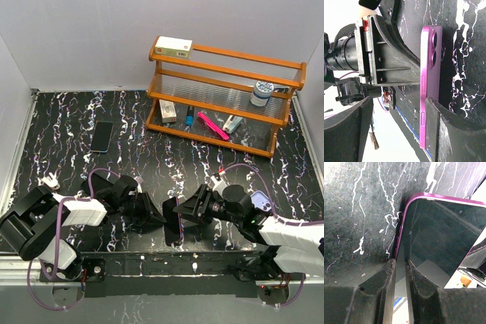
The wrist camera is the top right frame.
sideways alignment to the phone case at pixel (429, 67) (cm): 3.3 to the right
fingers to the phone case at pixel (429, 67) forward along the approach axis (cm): 2.5
